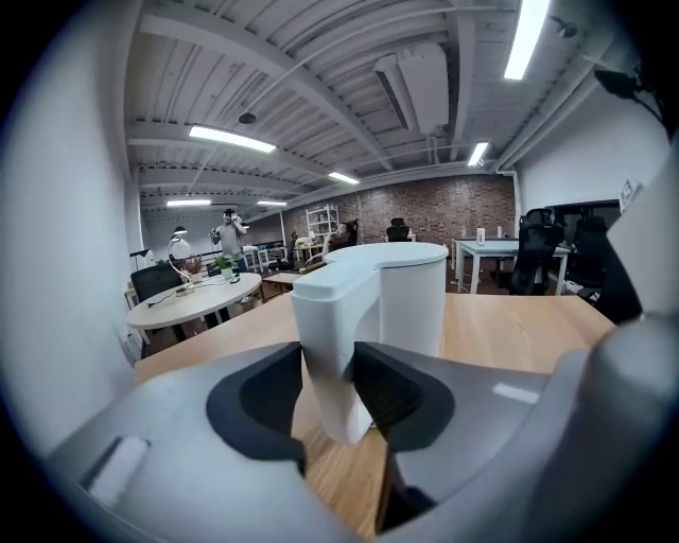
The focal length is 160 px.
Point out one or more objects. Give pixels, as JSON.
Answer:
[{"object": "kettle", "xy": [410, 297]}, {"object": "handle", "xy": [333, 351]}]

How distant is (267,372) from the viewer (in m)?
0.07

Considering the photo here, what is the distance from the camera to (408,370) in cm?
6.1

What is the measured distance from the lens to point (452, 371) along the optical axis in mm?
54

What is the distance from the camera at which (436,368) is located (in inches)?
2.29

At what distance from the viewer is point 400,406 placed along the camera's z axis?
6.0 centimetres
